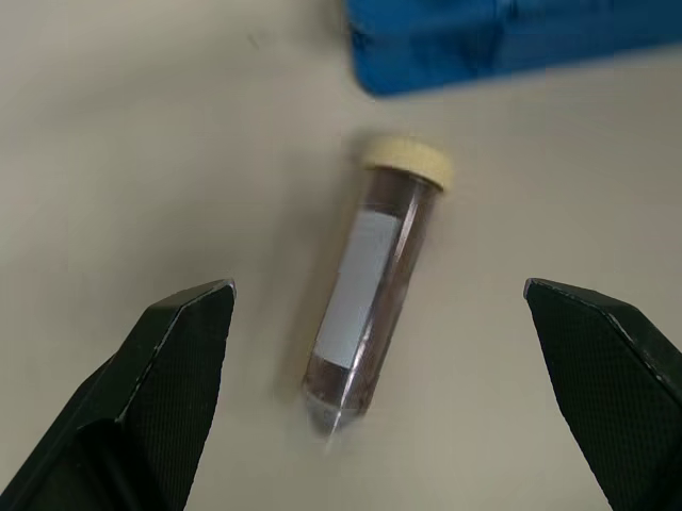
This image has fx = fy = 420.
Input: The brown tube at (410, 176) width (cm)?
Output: Best guess: 2.6 cm.
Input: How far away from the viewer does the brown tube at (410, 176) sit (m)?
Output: Roughly 0.153 m from the viewpoint.
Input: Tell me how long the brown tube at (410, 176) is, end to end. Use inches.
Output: Maybe 4.6 in.
